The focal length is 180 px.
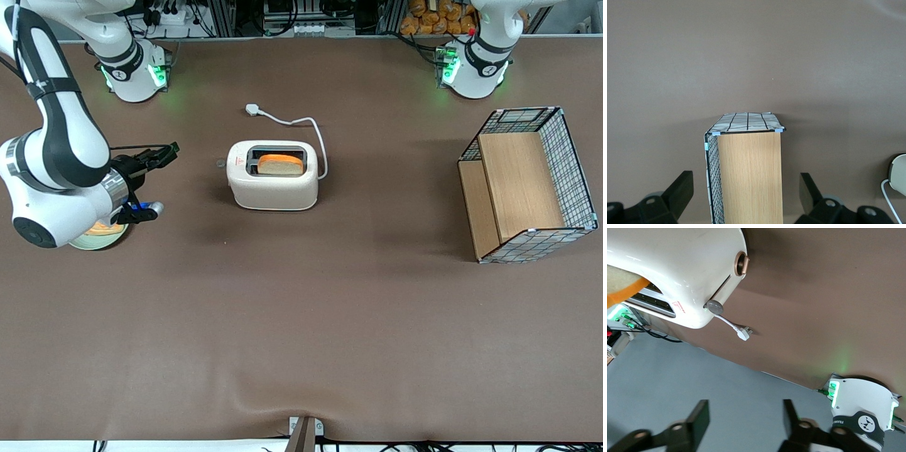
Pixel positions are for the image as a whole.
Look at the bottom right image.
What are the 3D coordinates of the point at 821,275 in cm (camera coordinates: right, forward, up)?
(10.5, 29.9, 10.8)

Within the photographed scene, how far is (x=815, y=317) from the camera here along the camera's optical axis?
1.246 ft

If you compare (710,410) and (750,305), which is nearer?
(750,305)

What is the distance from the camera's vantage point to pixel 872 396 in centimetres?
46.1

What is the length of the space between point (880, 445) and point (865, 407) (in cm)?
8.2

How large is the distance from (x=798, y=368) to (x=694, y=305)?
44.6cm

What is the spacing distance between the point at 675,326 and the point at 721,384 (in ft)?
1.183

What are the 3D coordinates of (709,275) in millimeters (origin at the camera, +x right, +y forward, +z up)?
(-65, 239, 87)

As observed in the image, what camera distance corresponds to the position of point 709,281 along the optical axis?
24.1 cm

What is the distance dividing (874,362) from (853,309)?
17.7cm

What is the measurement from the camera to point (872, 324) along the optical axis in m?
0.336

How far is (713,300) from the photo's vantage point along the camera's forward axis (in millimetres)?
241

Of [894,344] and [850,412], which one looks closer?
[894,344]

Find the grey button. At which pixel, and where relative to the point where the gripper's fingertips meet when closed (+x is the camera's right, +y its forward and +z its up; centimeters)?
(714, 306), offset (-4.8, 8.6, 9.9)

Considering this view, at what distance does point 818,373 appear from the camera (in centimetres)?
57.6

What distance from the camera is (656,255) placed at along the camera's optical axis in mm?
210

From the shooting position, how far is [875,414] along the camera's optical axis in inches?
17.41

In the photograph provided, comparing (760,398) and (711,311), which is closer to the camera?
(711,311)
